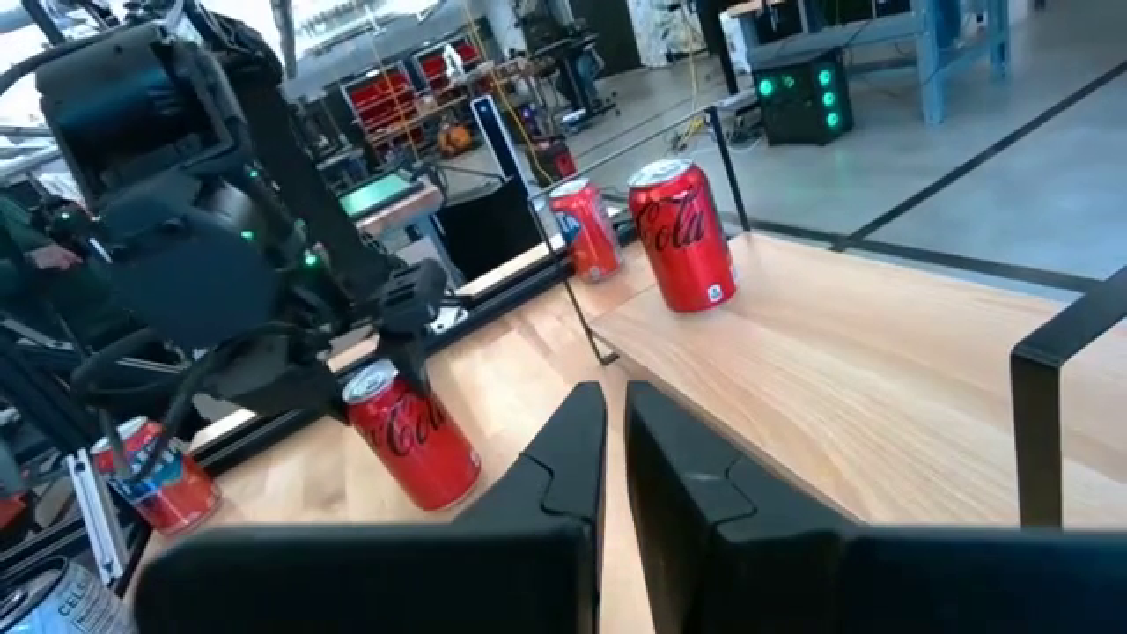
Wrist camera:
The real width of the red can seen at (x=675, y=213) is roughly 0.062 m.
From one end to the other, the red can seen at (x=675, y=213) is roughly 0.127 m.
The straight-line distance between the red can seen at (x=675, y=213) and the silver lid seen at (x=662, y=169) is 0.039 m.
